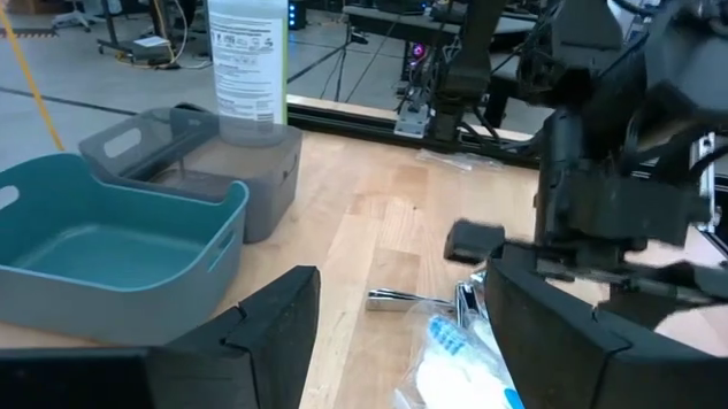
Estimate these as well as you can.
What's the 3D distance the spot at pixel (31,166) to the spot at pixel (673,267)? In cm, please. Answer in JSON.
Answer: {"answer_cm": 50.2}
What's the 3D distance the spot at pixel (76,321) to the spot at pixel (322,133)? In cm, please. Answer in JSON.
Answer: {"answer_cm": 45.8}
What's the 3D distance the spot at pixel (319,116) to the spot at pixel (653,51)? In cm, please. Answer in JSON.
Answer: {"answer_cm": 54.2}
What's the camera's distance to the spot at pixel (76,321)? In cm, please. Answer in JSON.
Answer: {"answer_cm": 24.8}
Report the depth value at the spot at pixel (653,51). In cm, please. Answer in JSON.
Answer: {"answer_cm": 19.7}
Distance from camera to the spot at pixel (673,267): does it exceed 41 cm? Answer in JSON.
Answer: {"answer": false}
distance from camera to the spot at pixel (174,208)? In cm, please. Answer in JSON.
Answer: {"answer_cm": 35.1}
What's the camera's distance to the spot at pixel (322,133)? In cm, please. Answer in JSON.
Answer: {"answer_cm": 64.2}
